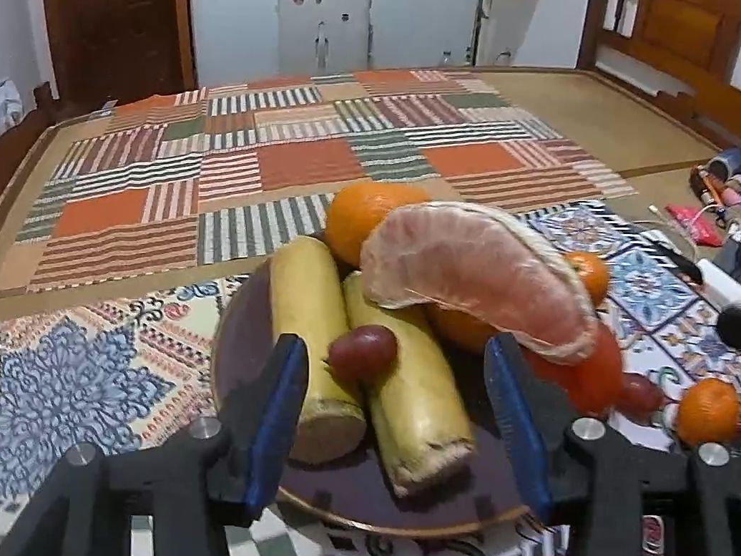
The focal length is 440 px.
Let's figure out how wide the peeled pomelo segment is. A rough figure will do. Say it as you would aloud.

Forty-one millimetres

What distance separates the smaller orange located at (709, 408) from the camera? A rough figure will do. Say it as you would aloud.

One hundred sixty millimetres

